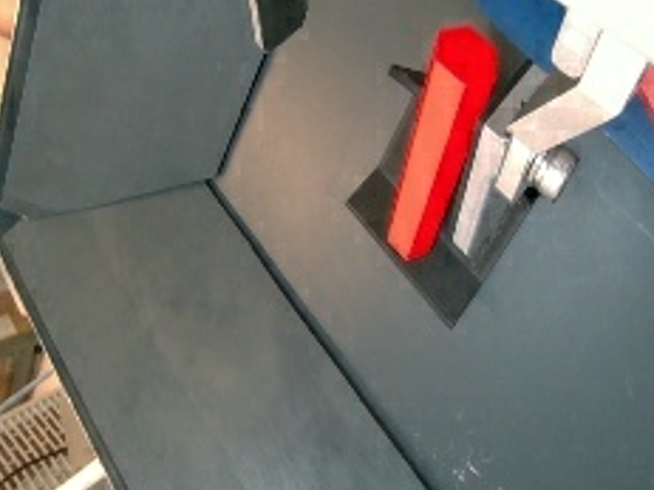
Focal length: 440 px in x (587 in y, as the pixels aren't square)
A grasp on the bright red bar near column 462, row 69 requires a jaw opening of about 3.6 centimeters.
